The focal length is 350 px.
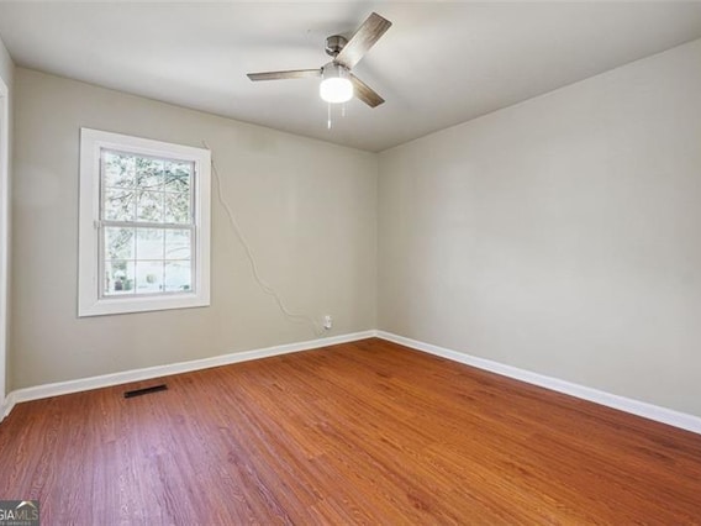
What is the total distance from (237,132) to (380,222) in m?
2.14

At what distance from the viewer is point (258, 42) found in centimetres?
238

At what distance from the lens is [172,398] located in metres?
2.84

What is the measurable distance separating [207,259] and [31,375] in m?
1.60

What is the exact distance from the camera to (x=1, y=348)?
242 cm

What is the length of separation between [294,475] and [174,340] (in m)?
2.15

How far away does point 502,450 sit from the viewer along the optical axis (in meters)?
2.08

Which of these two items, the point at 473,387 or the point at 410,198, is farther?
the point at 410,198

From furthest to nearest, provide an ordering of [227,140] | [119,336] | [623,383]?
[227,140] → [119,336] → [623,383]

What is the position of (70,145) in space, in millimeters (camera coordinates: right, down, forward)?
(-2312, -977, 2942)

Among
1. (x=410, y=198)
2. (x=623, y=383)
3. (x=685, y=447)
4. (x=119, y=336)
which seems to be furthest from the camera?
(x=410, y=198)

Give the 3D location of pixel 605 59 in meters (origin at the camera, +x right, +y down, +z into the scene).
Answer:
(1.86, -1.48, 2.50)

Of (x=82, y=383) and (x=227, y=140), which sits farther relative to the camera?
(x=227, y=140)

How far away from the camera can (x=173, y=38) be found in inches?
92.6

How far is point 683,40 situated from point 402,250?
302 centimetres

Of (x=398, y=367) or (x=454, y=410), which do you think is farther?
(x=398, y=367)

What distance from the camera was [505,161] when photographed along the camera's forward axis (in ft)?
11.0

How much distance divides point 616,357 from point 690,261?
85 cm

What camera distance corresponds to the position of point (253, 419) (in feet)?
8.15

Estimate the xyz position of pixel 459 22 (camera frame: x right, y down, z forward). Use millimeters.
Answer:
(679, -1489, 2149)

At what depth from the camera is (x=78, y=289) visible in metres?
2.97

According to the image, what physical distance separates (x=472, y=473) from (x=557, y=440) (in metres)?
0.74

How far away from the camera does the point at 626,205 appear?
2572 millimetres
